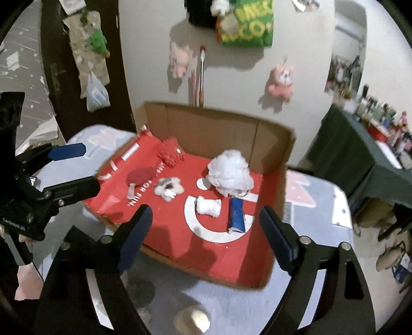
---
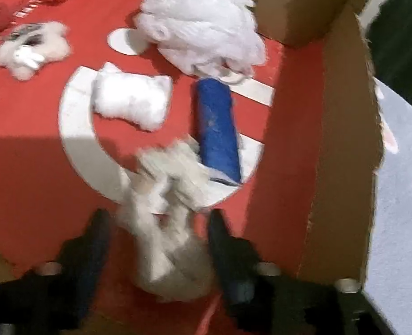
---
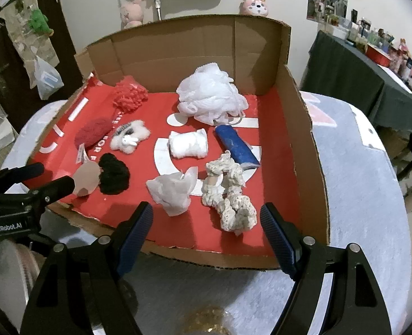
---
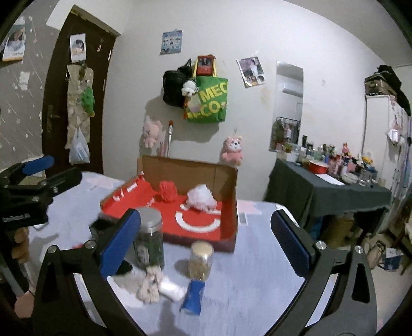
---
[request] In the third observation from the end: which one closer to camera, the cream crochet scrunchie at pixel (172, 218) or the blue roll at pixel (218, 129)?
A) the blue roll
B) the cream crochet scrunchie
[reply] B) the cream crochet scrunchie
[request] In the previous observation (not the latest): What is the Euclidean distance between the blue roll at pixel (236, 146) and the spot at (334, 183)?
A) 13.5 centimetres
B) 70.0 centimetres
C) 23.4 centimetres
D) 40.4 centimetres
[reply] A) 13.5 centimetres
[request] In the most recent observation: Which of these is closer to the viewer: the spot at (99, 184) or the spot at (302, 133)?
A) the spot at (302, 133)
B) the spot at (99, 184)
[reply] B) the spot at (99, 184)
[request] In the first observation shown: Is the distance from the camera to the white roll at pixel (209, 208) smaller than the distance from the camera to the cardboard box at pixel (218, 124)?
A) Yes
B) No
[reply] A) Yes
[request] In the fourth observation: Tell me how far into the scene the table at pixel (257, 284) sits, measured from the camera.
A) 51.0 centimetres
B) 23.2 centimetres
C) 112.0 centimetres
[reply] B) 23.2 centimetres
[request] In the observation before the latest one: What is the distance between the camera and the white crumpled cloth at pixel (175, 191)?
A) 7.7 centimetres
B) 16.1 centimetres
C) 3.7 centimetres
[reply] B) 16.1 centimetres
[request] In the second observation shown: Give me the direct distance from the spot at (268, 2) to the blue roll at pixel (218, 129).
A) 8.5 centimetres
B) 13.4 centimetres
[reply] B) 13.4 centimetres
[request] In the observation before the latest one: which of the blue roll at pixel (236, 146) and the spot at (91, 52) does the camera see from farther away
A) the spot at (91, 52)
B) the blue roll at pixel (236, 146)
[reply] A) the spot at (91, 52)
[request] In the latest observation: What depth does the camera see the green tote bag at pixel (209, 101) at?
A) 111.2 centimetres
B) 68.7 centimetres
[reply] A) 111.2 centimetres
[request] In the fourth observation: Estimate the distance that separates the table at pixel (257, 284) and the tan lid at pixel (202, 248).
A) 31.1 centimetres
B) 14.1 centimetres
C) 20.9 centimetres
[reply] B) 14.1 centimetres
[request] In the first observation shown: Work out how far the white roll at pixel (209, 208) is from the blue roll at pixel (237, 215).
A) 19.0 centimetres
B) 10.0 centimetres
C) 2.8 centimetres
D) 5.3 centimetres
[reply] D) 5.3 centimetres
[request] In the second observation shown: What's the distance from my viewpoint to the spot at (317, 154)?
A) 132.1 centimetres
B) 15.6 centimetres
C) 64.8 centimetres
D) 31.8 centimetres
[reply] B) 15.6 centimetres
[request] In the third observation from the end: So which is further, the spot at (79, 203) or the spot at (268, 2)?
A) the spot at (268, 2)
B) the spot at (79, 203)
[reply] A) the spot at (268, 2)
